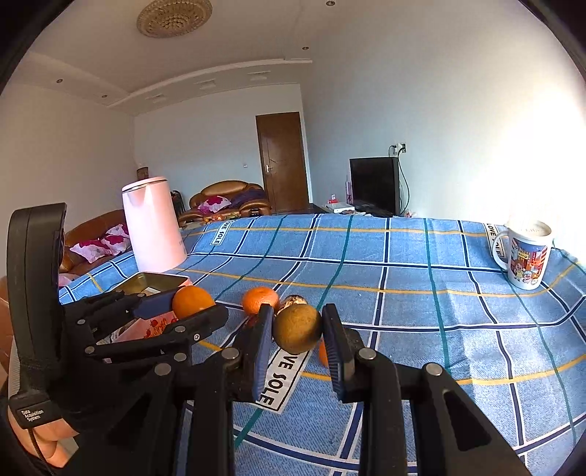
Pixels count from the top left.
[request] Let me know how far beyond the spot at pixel (324, 89) the spot at pixel (305, 79) sits along the viewing direction. Reply in plain English.
[reply] My estimate is 0.68 m.
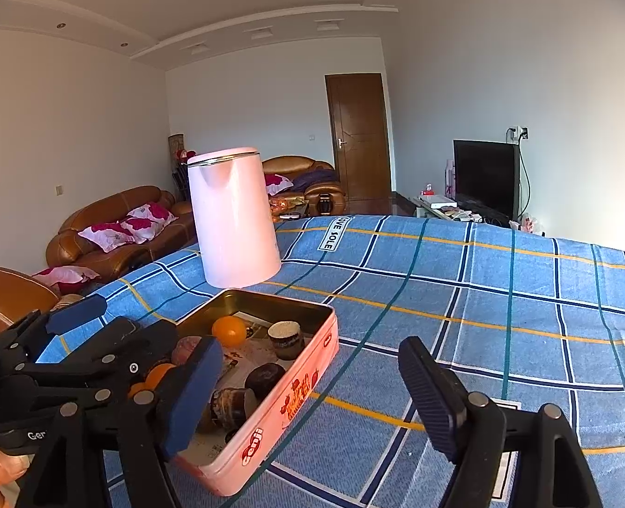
[request] Let me know how far beyond the spot at pixel (392, 249) the spot at pixel (422, 36) sits along the viewing direction. Reply in plain English.
[reply] My estimate is 1.75 m.
